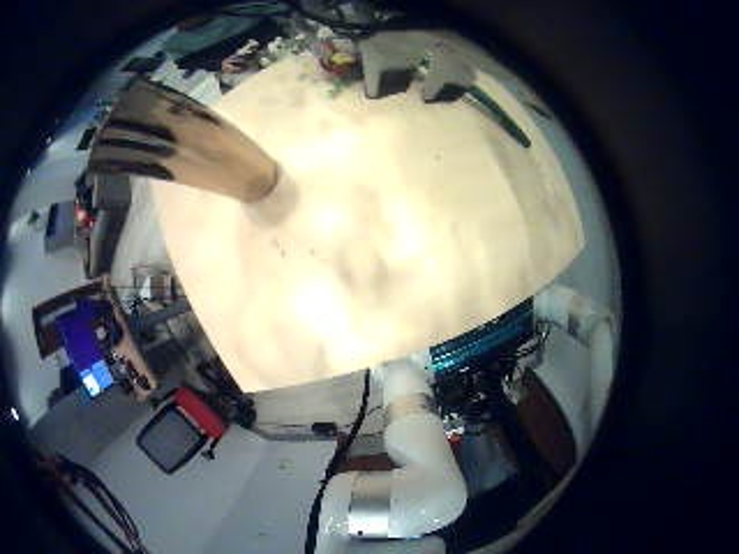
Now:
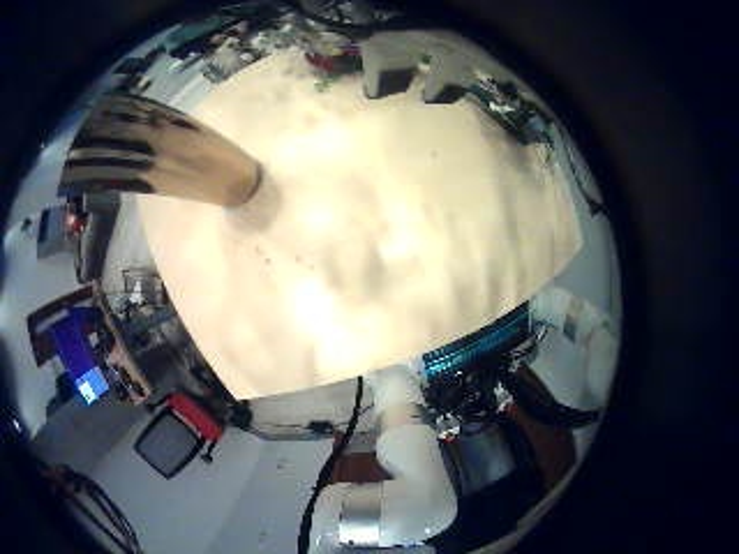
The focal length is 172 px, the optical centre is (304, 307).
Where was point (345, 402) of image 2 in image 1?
[348, 405]
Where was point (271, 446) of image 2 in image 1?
[273, 446]
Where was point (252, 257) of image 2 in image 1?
[266, 252]
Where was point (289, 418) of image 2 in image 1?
[293, 419]
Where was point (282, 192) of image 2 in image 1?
[298, 192]
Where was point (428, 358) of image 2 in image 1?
[435, 353]
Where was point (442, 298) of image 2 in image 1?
[447, 295]
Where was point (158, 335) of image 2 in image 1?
[165, 332]
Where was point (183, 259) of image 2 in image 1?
[198, 253]
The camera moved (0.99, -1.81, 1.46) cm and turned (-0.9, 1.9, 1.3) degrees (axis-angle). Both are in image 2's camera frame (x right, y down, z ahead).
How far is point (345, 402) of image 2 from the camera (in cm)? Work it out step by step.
Match in image 1: (348, 405)
Lens distortion: too large to triangulate
Depth by eye ~ 125.8 cm
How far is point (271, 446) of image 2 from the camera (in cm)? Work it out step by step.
Match in image 1: (273, 446)
Lens distortion: too large to triangulate
Depth by eye ~ 142.3 cm
